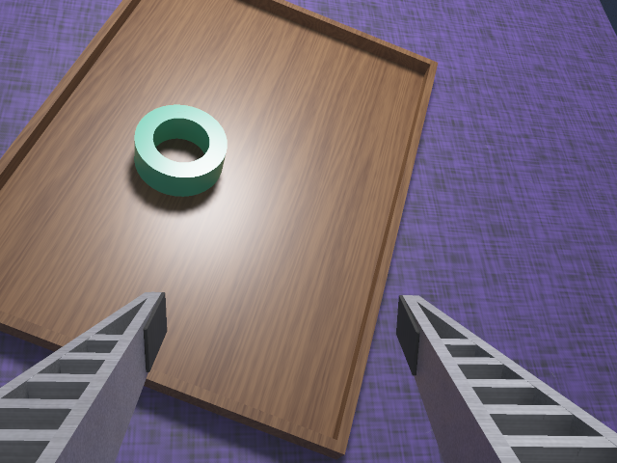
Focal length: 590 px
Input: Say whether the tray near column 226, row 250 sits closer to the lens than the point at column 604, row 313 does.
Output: Yes
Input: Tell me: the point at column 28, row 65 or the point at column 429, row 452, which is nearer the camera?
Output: The point at column 429, row 452
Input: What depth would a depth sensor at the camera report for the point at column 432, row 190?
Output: 0.39 m
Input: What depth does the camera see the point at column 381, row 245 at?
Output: 0.36 m
